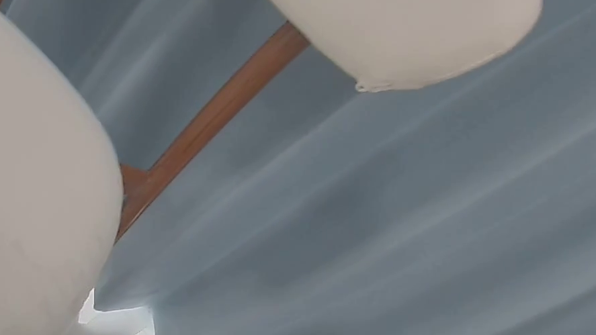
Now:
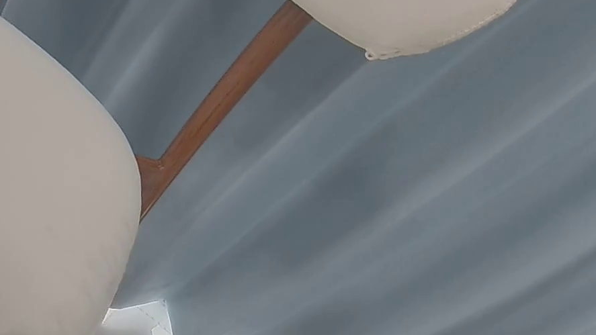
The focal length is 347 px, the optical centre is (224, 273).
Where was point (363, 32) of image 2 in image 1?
[358, 62]
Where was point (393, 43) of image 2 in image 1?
[386, 76]
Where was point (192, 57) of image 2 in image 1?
[191, 69]
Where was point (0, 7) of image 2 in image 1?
[5, 5]
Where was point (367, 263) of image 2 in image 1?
[353, 289]
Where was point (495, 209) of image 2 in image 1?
[487, 244]
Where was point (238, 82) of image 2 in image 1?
[231, 100]
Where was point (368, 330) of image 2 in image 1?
out of view
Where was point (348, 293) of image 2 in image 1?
[333, 316]
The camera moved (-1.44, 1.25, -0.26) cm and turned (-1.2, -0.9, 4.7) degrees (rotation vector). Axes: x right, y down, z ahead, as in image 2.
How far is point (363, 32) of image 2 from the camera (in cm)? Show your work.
Same point in image 1: (358, 62)
Lens distortion: too large to triangulate
Estimated depth ≈ 17.7 cm
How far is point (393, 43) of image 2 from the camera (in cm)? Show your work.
Same point in image 1: (386, 76)
Lens distortion: too large to triangulate
Estimated depth ≈ 16.9 cm
